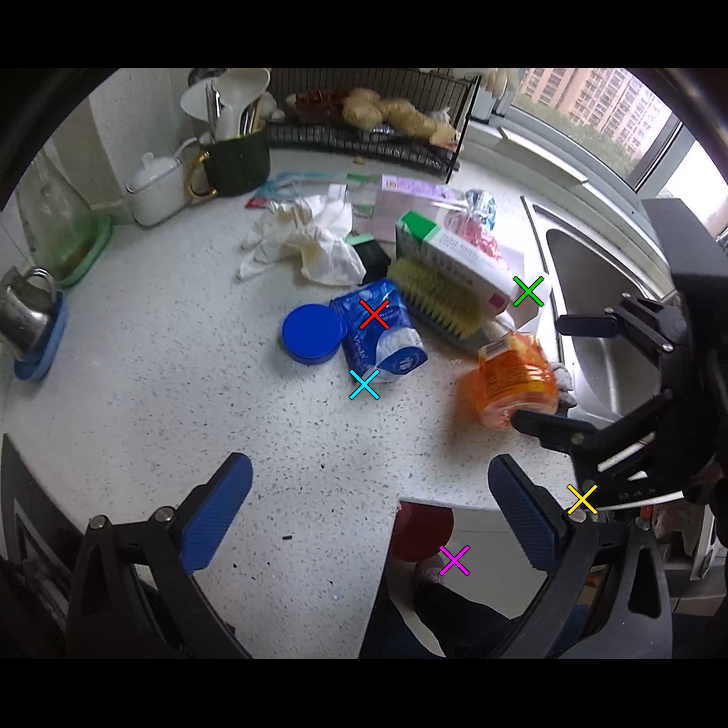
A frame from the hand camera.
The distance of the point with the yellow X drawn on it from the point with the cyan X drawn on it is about fifteen centimetres.
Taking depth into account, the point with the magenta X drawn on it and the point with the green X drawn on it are ninety-seven centimetres apart.
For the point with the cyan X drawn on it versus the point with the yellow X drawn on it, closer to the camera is the point with the yellow X drawn on it.
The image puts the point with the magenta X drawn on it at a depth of seventy-nine centimetres.
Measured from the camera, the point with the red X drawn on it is twenty centimetres away.
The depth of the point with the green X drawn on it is eighteen centimetres.
